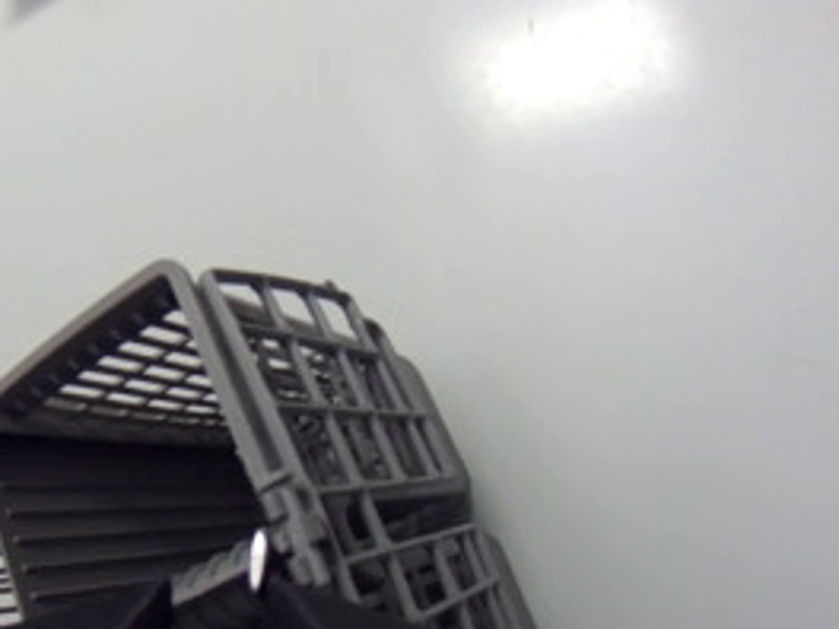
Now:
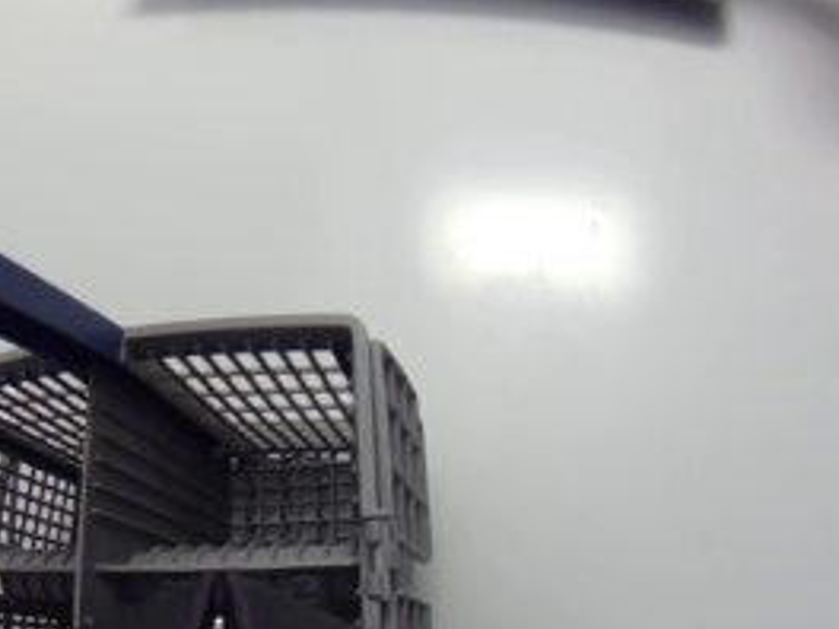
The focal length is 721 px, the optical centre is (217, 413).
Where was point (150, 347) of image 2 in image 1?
[18, 401]
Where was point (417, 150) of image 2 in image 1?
[319, 26]
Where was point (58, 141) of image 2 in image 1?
out of view
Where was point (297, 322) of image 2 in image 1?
[125, 319]
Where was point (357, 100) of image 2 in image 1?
[242, 2]
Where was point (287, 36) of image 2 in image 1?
out of view
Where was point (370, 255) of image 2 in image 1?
[307, 163]
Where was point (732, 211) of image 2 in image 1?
out of view
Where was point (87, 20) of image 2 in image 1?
out of view
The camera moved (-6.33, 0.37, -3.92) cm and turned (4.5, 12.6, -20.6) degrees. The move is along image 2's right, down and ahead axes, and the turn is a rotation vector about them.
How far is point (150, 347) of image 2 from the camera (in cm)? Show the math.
In image 1: (18, 401)
Lens distortion: small
Corrected for the turn = (18, 401) rotated by (-4.5, -12.6, 20.6) degrees = (-154, 353)
Disparity in x = -154 - 150 = -304 px
Pixels from centre = -154 - 217 = -371 px
Depth = (focal length * move right - pixels from centre * move ahead) / disparity = (721 * (-6.33) - (-371) * (-3.92)) / (-304) = (-4563.93 - 1454.32) / (-304) = -6018.25 / (-304) = 19.8 cm
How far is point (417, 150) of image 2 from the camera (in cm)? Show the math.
In image 1: (319, 26)
Lens distortion: too large to triangulate
Depth: about 31.5 cm
